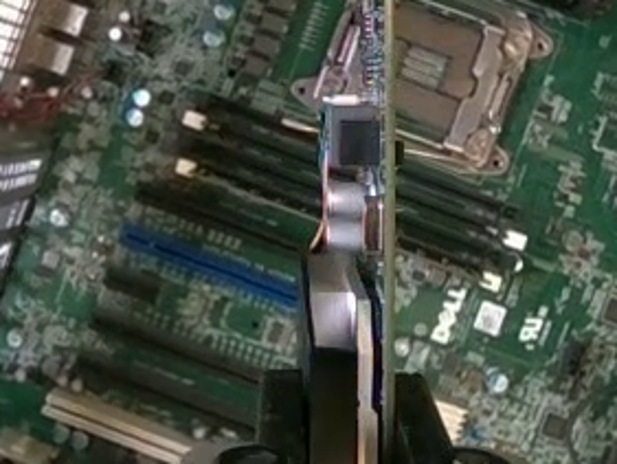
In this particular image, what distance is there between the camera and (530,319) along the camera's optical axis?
15.75 inches

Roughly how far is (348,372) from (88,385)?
27.6cm

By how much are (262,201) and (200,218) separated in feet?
0.093

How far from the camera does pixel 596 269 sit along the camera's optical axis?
0.398 metres

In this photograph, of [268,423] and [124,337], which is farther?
[124,337]

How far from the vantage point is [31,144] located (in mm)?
354

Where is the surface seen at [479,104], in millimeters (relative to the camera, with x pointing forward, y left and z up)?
(381, -75, 56)

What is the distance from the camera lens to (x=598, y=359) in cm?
40.3

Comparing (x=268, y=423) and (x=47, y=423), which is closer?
(x=268, y=423)

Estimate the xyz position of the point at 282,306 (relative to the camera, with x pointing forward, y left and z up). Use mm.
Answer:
(396, 12, -33)

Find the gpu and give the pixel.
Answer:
(352,168)

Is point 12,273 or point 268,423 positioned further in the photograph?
point 12,273

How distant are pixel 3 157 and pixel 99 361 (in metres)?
0.116

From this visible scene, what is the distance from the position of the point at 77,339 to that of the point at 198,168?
0.322ft

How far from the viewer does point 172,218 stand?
38.9cm

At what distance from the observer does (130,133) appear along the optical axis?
38.6 centimetres

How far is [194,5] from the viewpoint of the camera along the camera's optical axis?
37.9 centimetres

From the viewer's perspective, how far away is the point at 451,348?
0.401m
